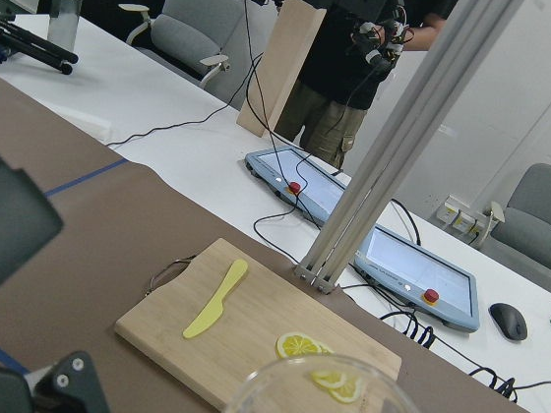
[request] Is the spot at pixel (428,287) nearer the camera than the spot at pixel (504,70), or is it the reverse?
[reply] The spot at pixel (428,287)
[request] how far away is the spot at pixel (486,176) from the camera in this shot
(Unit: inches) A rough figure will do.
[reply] 97 inches
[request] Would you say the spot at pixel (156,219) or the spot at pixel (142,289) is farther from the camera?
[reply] The spot at pixel (156,219)
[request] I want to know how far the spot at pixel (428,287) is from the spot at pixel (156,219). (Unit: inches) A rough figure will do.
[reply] 25 inches
